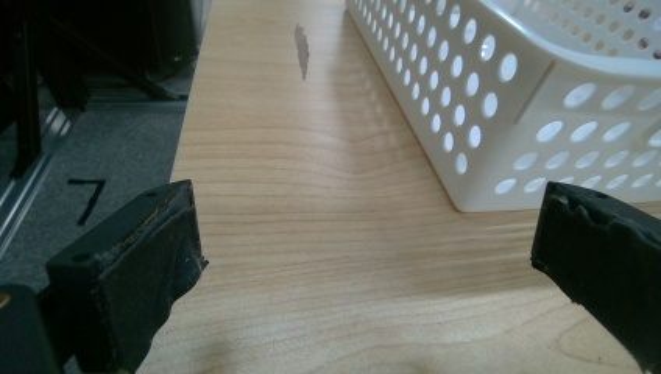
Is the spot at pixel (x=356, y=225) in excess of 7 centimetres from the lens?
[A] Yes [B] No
A
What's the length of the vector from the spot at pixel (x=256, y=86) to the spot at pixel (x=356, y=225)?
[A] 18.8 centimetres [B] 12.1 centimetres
B
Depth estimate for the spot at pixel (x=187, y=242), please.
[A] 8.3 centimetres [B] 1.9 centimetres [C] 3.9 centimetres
A
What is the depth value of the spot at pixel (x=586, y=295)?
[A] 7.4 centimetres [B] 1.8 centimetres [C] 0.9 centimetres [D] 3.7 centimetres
A
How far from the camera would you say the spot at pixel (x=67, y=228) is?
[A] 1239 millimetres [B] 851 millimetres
B
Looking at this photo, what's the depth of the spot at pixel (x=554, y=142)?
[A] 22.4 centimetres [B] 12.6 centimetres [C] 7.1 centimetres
B
